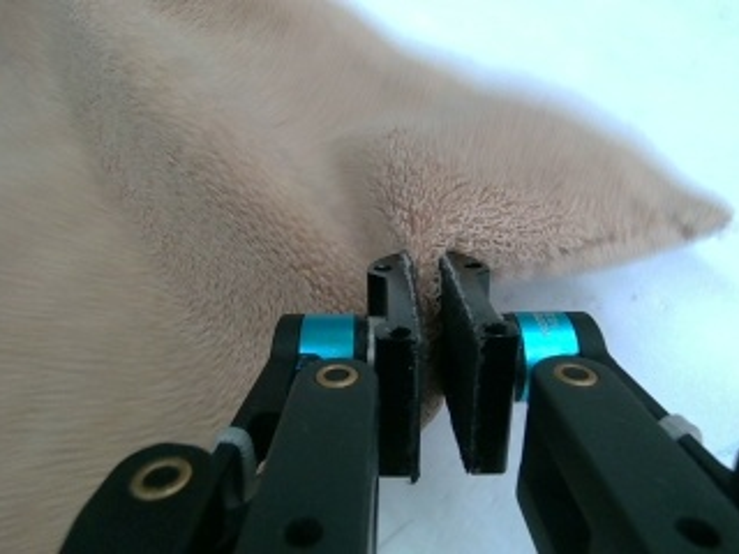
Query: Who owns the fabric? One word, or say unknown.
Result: Unknown
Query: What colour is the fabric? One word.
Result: Beige
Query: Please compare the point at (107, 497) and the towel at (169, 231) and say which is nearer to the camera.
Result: The point at (107, 497).
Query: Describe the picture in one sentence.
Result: A black gripper with shiny blue parts is pinching a soft, fuzzy beige cloth over a white surface.
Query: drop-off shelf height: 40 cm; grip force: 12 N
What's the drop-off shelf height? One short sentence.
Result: The drop-off shelf height is 40 cm.
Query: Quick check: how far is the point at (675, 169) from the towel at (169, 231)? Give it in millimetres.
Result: ~195 mm.
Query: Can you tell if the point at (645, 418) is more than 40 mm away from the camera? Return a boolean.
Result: True
